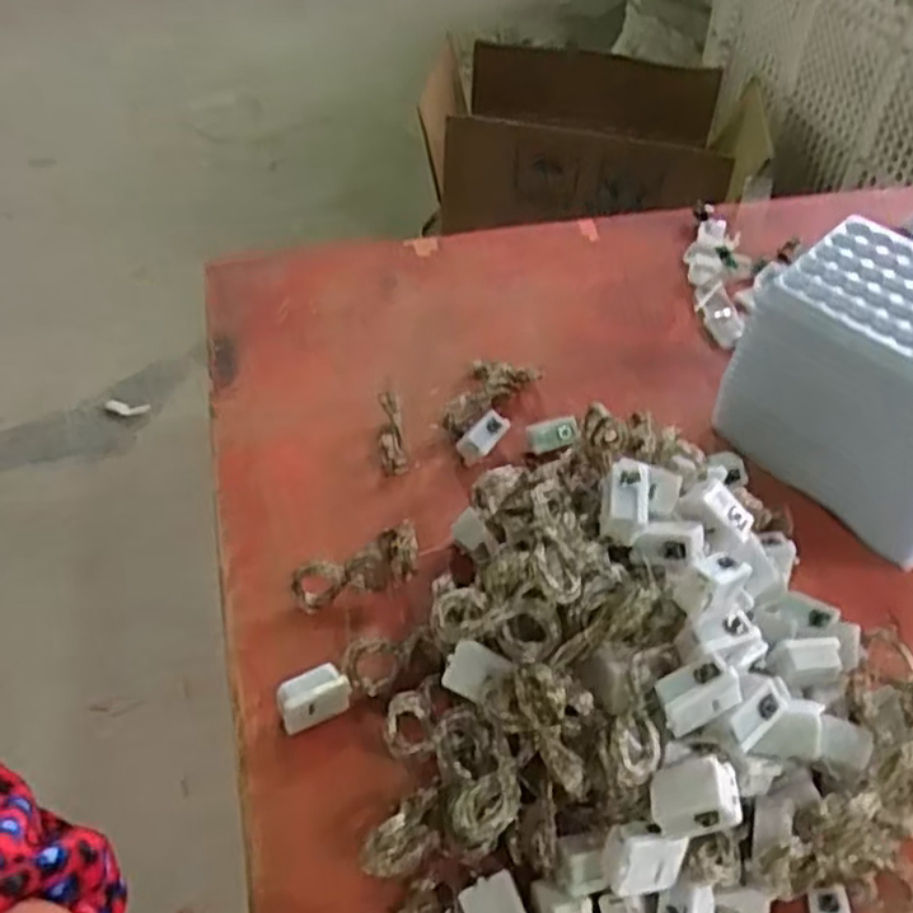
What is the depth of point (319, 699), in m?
0.350
